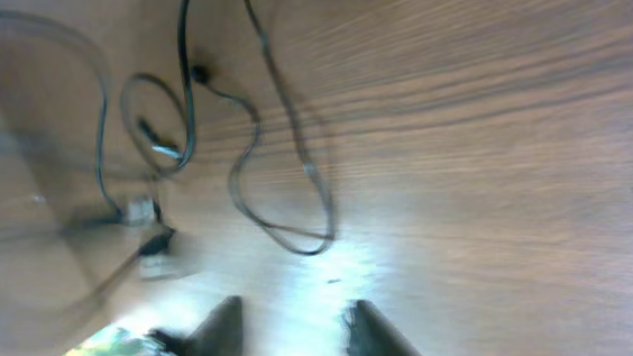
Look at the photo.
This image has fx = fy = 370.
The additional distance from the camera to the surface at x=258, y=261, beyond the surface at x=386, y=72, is 16.3 cm.
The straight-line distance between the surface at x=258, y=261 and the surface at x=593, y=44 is 31.7 cm.
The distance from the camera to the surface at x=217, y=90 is 31.5 cm.
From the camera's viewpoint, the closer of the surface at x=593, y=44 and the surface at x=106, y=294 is the surface at x=593, y=44.
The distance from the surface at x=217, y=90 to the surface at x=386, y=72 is 16.3 cm.
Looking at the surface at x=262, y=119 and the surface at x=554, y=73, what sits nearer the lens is the surface at x=554, y=73.
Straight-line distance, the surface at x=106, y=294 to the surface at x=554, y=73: 102.2 cm.
